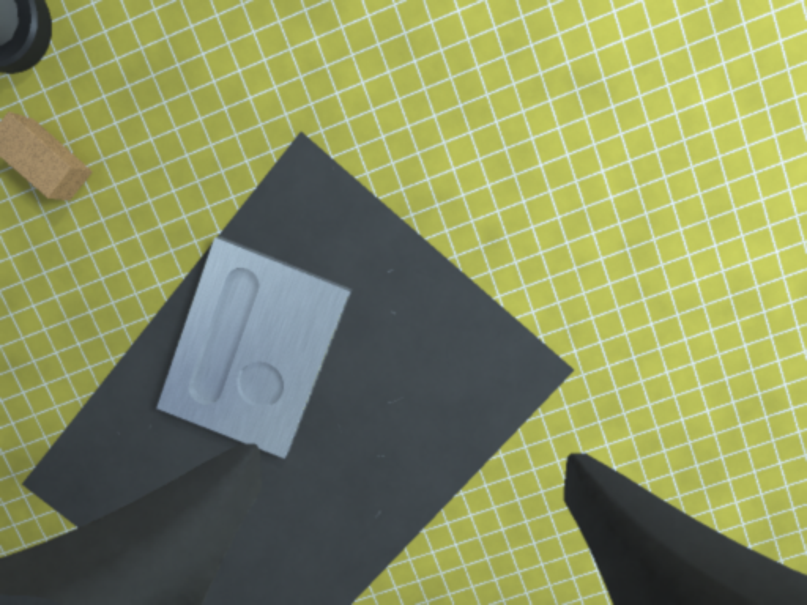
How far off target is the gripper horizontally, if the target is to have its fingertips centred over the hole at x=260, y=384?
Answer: About 17.6 cm.
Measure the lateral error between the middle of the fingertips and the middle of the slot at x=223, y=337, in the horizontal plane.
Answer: About 19.2 cm.
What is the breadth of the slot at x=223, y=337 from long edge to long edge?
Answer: About 3.3 cm.
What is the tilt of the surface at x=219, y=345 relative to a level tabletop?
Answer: About 0°.
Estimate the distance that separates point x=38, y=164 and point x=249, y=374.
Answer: About 27.2 cm.
